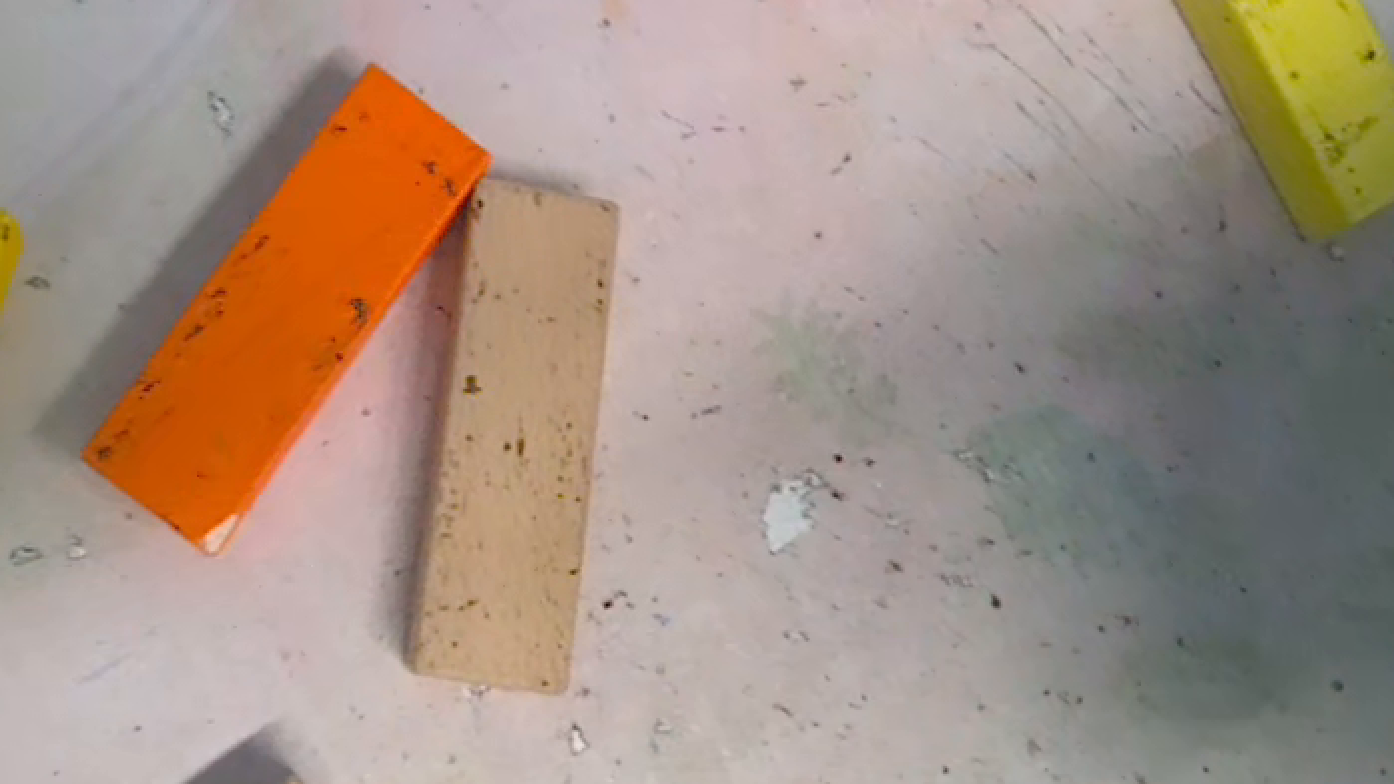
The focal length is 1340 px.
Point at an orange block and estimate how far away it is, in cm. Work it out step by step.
Location: (351, 222)
Edges: (147, 507), (431, 109)
Span in the image = √((431 − 147)² + (507 − 109)²) = 489 px
Physical span ≈ 8.6 cm
Distance = focal length × physical span ÷ span in the image = 1340 × 8.6 ÷ 489 = 23.6 cm
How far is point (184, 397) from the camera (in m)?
0.239
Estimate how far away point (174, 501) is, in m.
0.237
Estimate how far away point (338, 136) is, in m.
0.250
